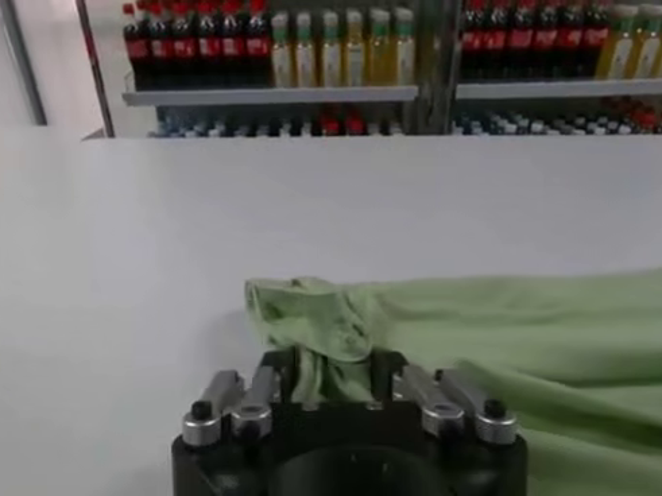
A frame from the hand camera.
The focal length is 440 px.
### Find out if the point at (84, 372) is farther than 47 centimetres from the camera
no

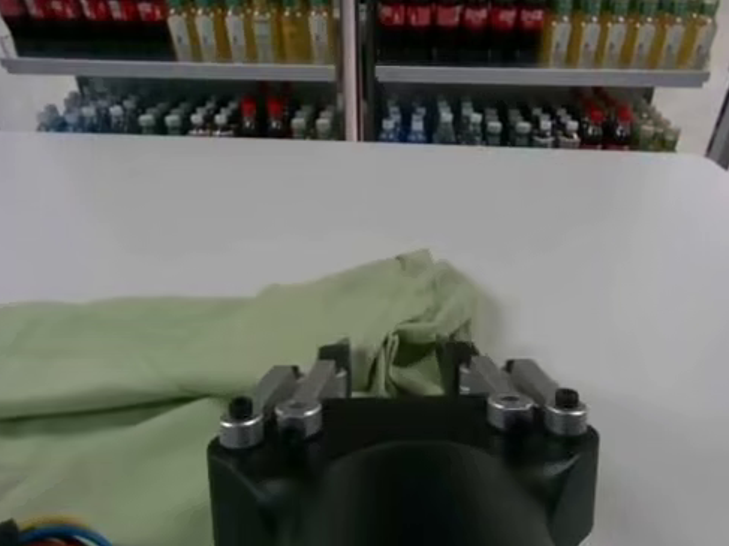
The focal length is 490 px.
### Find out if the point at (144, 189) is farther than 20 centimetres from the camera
yes

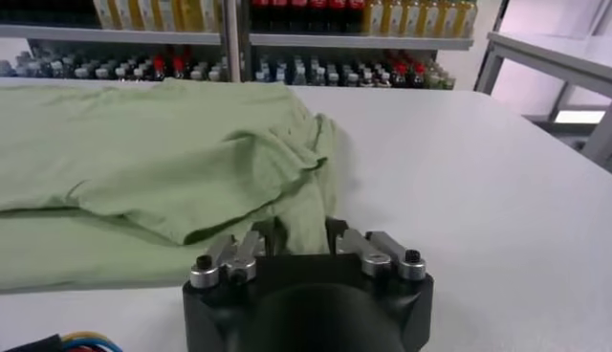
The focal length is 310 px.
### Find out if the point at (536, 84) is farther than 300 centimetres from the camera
no

